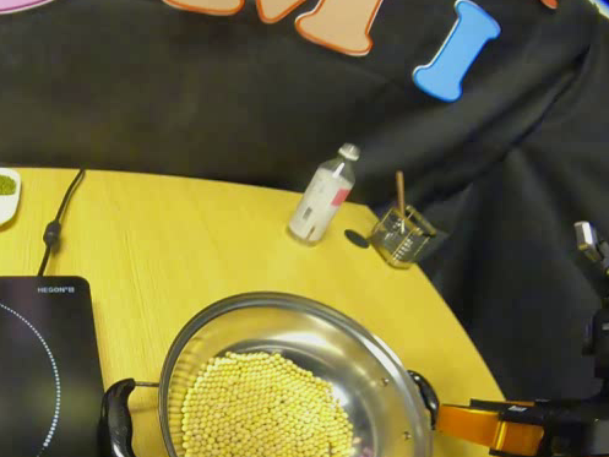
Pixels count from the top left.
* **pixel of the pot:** 297,413
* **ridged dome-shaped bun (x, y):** No ridged dome-shaped bun in view
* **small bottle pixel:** 322,192
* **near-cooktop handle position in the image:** 120,426
